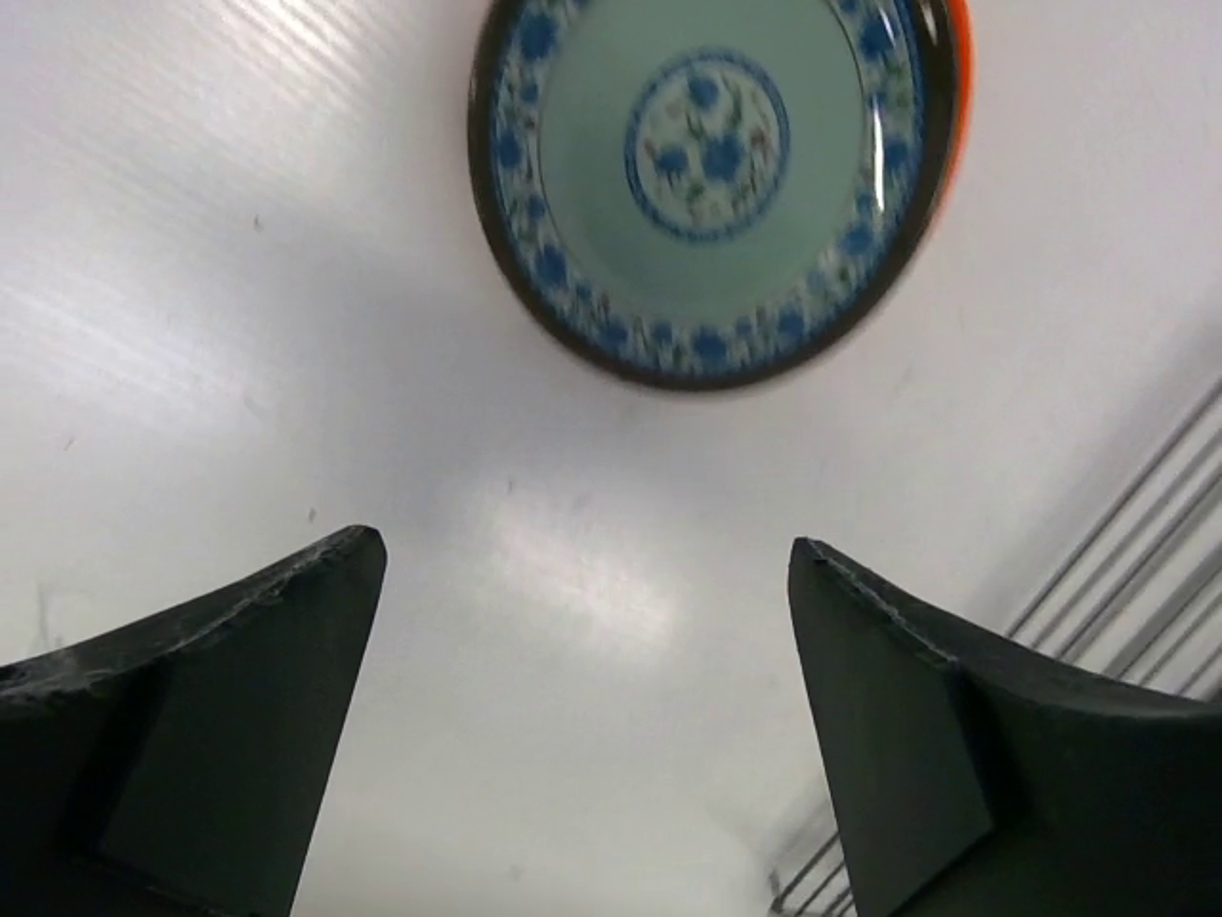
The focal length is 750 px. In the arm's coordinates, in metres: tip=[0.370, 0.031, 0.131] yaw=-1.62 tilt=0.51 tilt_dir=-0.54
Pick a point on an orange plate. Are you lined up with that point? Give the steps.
Orange plate: pixel (965, 96)
Where the gripper would land: (505, 371)
Error right in the image ≈ 0.144 m
Error up in the image ≈ 0.085 m
Image right, in the arm's axes = (cos(yaw), sin(yaw)) = (cos(-1.62), sin(-1.62)) = (-0.049, -0.999)
Image up, in the arm's axes = (-sin(yaw), cos(yaw)) = (0.999, -0.049)
Move = error right × image right + error up × image up = 0.144 × (-0.049, -0.999) + 0.085 × (0.999, -0.049) = (0.078, -0.148) m
New position = tip + move = (0.370, 0.031) + (0.078, -0.148) = (0.448, -0.117) m
Length of the move = √(0.078² + (-0.148)²) = 0.167 m
Lined up (within 0.02 m)? 0.167 ≥ 0.02, so no
